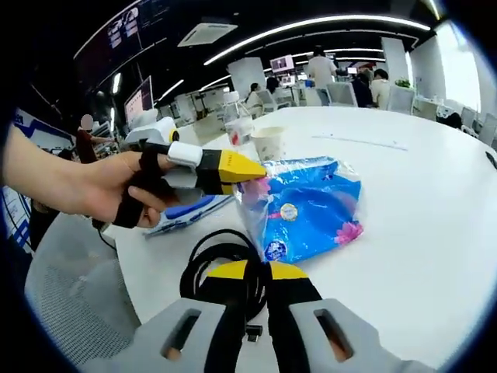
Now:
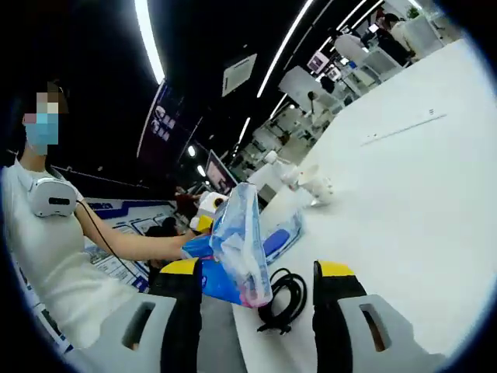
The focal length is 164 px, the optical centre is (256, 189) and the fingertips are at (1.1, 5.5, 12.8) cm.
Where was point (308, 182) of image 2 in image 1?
[268, 137]
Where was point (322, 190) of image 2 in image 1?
[277, 154]
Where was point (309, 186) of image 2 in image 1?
[266, 142]
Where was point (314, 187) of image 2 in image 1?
[272, 146]
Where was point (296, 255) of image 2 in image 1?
[224, 220]
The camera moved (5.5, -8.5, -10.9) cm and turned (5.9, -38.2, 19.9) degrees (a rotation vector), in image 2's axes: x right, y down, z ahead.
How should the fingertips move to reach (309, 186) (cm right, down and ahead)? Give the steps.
Match in image 1: (266, 142)
Lens distortion: small
With the camera's turn undone = (266, 142) rotated by (-5.9, 38.2, -19.9) degrees = (375, 127)
Shift in x = 375 - 309 = 66 px
Pixels from centre = 375 - 256 = 119 px
Depth = (focal length * move right - pixels from centre * move ahead) / shift = (164 * 5.5 - 119 * (-10.9)) / 66 = (902 - (-1297.1)) / 66 = 2199.1 / 66 = 33.3 cm
Right of the camera ~ 11.2 cm
Down from the camera ~ -0.7 cm
From the fingertips = (right, down, depth) - fingertips = (11.2, -0.7, 33.3) - (1.1, 5.5, 12.8) = (10.1, -6.2, 20.5) cm
If I closed now, would that point be between the fingertips? no
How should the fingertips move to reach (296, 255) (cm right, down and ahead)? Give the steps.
Match in image 1: (224, 220)
Lens distortion: small
With the camera's turn undone = (224, 220) rotated by (-5.9, 38.2, -19.9) degrees = (358, 233)
Shift in x = 358 - 296 = 62 px
Pixels from centre = 358 - 256 = 102 px
Depth = (focal length * move right - pixels from centre * move ahead) / shift = (164 * 5.5 - 102 * (-10.9)) / 62 = (902 - (-1111.8)) / 62 = 2013.8 / 62 = 32.5 cm
Right of the camera ~ 8.5 cm
Down from the camera ~ 14.1 cm
From the fingertips = (right, down, depth) - fingertips = (8.5, 14.1, 32.5) - (1.1, 5.5, 12.8) = (7.4, 8.6, 19.7) cm
If I closed now, would that point be between the fingertips? no
